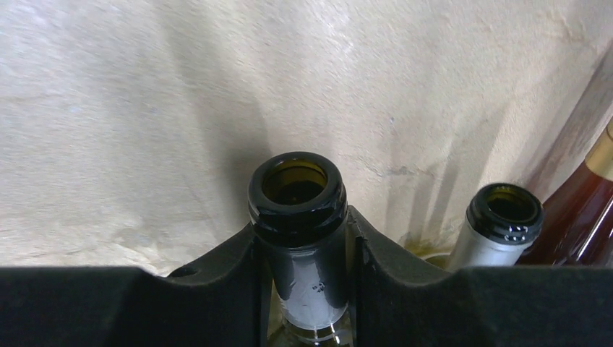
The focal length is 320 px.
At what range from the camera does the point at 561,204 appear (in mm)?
191

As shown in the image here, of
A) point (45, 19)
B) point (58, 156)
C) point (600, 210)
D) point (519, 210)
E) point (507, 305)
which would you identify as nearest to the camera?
point (507, 305)

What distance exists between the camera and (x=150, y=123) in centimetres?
10.3

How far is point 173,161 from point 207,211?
0.030 metres

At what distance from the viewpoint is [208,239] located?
14.9 centimetres

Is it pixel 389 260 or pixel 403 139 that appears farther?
pixel 403 139

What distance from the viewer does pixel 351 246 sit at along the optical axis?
112 millimetres

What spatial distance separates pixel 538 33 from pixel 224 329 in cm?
16.5

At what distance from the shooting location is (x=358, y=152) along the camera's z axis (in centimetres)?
14.5

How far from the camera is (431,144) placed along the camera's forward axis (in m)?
0.160

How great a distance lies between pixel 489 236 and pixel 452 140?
5.3cm

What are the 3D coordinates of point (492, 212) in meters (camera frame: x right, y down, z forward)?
(0.077, 0.014, 0.133)

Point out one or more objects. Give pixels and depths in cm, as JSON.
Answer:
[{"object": "wine bottle", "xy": [297, 189], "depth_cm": 11.9}]

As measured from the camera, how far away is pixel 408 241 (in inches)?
8.68

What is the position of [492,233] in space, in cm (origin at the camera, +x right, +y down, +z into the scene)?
(7.6, 2.3, 13.2)

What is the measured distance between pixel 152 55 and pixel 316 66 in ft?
0.169

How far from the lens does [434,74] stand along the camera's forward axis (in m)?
0.130

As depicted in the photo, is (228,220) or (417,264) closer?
(417,264)
